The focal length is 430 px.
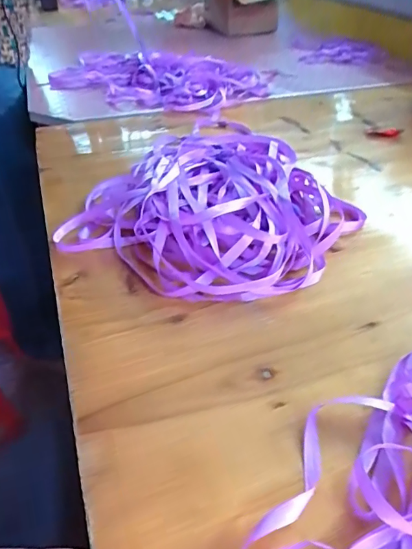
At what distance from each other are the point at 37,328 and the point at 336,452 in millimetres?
1029

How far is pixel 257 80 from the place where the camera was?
0.822 m

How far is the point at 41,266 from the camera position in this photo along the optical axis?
3.077ft

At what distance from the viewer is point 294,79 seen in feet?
2.888

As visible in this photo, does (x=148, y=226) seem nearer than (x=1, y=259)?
Yes

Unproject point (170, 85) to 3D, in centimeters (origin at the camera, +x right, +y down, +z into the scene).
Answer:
(-6.5, -34.6, 78.8)

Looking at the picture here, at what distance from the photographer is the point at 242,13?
120.0 centimetres

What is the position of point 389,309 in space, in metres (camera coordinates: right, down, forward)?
(0.152, 0.029, 0.357)

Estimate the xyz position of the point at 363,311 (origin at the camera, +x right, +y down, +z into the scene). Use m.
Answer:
(0.129, 0.030, 0.354)

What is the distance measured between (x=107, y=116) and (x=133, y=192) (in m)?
0.368

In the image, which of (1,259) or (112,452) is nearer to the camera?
(112,452)

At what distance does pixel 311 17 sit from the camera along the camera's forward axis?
1.241 metres

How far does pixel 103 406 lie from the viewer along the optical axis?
28.2 cm

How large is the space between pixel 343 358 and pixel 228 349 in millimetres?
84

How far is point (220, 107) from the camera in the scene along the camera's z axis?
2.423 feet

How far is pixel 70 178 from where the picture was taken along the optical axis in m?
0.570

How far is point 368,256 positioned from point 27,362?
1.100m

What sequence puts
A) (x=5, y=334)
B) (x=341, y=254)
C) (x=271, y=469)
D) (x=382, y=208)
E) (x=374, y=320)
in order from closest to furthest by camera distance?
1. (x=271, y=469)
2. (x=374, y=320)
3. (x=341, y=254)
4. (x=382, y=208)
5. (x=5, y=334)

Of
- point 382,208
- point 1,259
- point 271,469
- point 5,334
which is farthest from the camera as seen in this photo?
point 5,334

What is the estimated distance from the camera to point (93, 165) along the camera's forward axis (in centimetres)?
59.9

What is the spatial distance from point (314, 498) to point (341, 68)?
975mm

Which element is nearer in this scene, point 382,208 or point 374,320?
point 374,320

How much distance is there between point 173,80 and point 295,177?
1.428 feet
